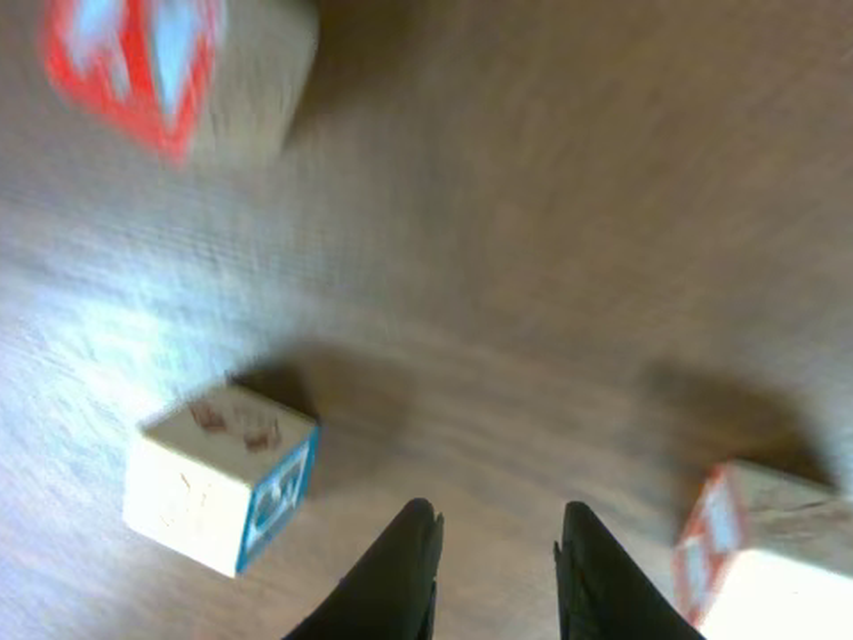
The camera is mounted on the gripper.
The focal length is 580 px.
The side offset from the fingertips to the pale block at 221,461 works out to 6.2cm left.
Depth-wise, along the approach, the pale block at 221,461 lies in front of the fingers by 3.3cm.
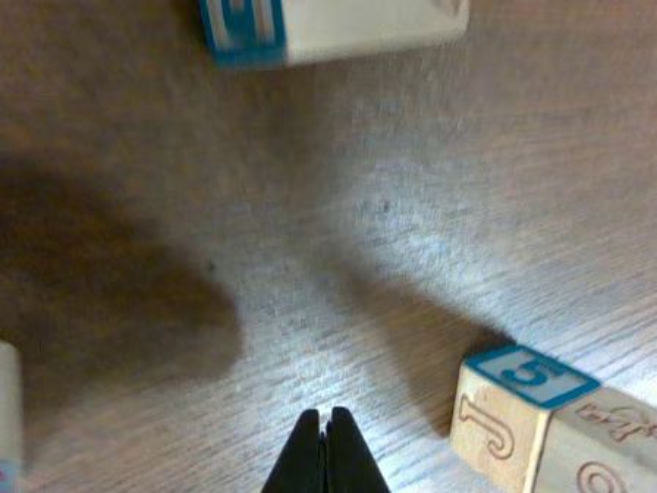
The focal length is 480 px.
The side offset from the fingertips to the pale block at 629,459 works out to 6.9cm right.
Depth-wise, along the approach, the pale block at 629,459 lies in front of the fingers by 0.6cm.
